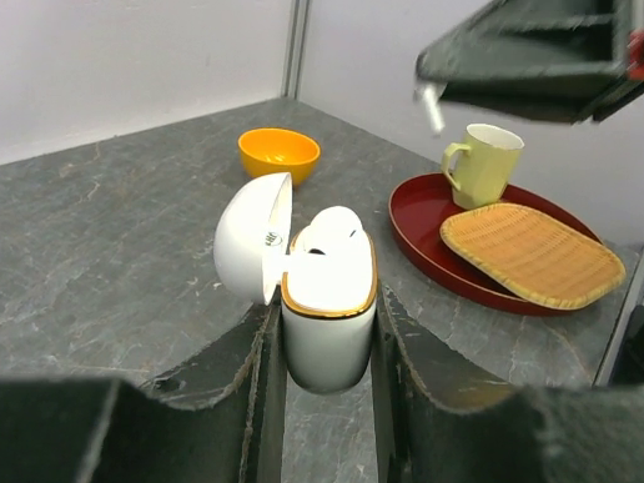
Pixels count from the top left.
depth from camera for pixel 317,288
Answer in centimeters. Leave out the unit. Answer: 11.1
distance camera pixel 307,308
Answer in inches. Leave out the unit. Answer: 4.2
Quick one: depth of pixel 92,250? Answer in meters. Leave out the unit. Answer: 0.524
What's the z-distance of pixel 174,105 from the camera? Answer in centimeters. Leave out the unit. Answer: 83.9
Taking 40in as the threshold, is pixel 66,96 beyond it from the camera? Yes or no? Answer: No.
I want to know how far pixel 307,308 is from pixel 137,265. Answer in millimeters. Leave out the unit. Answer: 452
